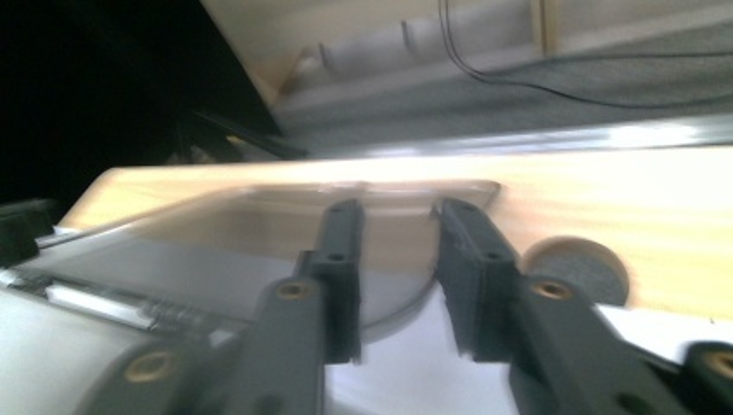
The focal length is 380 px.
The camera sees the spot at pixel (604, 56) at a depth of 113.7 centimetres.
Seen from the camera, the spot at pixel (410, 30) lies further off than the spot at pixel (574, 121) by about 61.3 centimetres.
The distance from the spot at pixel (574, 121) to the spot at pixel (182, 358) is 119.5 centimetres.
